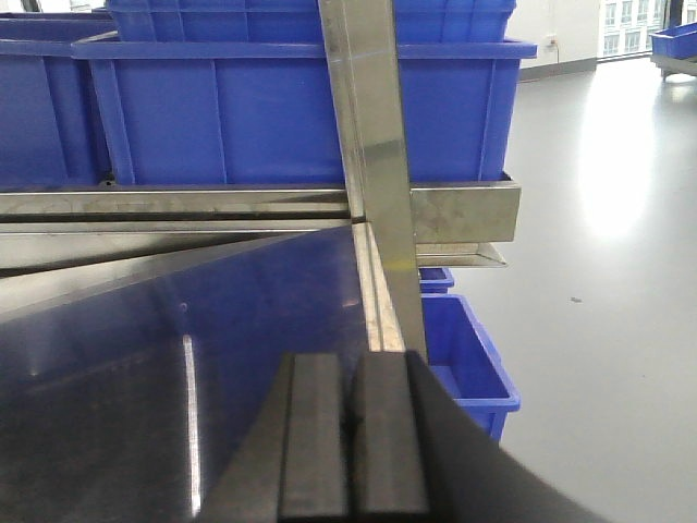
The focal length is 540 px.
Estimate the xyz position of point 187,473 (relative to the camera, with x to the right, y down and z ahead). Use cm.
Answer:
(-8.2, 11.7, 28.0)

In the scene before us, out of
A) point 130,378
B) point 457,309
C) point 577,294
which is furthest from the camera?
point 577,294

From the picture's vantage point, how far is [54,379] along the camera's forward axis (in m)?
0.356

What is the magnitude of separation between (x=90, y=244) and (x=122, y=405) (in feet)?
0.886

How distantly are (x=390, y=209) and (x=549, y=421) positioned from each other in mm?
836

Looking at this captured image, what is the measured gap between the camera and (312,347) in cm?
37.5

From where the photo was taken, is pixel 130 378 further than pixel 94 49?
No

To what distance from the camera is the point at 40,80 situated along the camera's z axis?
58.7 centimetres

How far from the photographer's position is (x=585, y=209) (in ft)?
6.702

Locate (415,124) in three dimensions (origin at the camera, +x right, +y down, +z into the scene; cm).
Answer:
(6.8, -12.4, 55.8)

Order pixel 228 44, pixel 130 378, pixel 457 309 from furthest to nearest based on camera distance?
pixel 457 309
pixel 228 44
pixel 130 378

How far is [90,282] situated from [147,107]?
7.38 inches

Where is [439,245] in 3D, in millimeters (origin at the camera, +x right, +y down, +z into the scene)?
(111, 1, 662)

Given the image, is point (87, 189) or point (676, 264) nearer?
point (87, 189)

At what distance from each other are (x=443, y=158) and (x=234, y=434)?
37.9cm

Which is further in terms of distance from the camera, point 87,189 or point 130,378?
point 87,189

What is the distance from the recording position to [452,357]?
141.8 centimetres

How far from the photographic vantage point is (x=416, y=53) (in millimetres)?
509

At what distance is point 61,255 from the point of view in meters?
0.544

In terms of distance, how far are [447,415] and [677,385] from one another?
52.24 inches

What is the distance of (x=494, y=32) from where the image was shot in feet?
1.813

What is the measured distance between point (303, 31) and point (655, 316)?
1.271 m

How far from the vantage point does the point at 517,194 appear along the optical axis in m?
0.572
